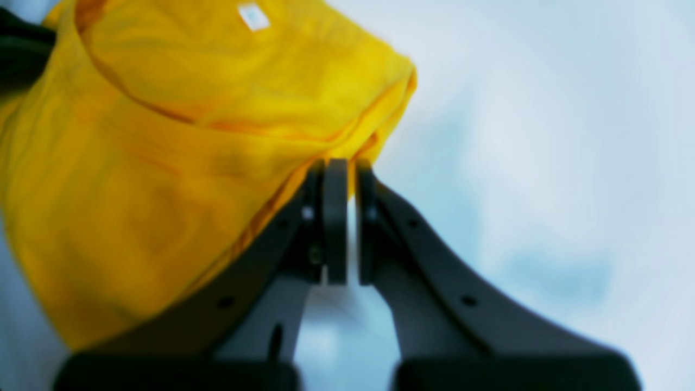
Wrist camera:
Between the surface at (178, 367) and the surface at (376, 222), the distance is 6.1 cm.
Between the surface at (198, 337) and the surface at (259, 260), the distance is 2.3 cm.
Between the surface at (488, 349) and the surface at (430, 279), the distance is 1.8 cm.
Looking through the camera, the surface at (488, 349) is about 4.7 cm away.
The surface at (178, 367) appears at a camera distance of 3.9 cm.
Depth comparison of the surface at (465, 289) and the surface at (376, 222): the farther is the surface at (376, 222).
Along the camera's viewing axis, the surface at (430, 279) is 6.3 cm out.
